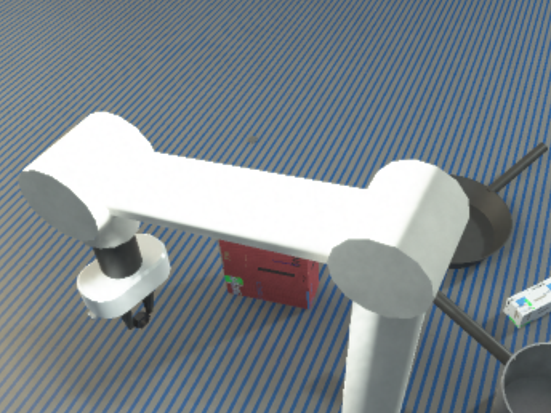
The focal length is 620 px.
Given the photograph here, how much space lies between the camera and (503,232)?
1.143m

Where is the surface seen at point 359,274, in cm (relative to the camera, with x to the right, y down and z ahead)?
(6.2, 5.0, 45.5)

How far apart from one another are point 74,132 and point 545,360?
2.449 ft

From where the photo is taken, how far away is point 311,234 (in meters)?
0.478

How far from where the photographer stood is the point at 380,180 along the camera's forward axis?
480mm

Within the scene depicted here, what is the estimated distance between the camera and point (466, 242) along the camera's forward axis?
3.823 ft

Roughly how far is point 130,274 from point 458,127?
0.964m

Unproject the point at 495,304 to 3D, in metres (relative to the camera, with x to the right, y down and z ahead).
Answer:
(0.390, 0.174, 1.061)

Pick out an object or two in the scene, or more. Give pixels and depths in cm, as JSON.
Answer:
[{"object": "pot", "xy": [548, 400], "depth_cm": 91.7}]

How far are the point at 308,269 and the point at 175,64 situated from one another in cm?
87.2

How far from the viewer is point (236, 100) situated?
1556mm

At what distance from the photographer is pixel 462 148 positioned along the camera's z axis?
137.2cm

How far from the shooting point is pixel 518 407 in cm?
91.5

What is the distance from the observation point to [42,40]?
180.5cm
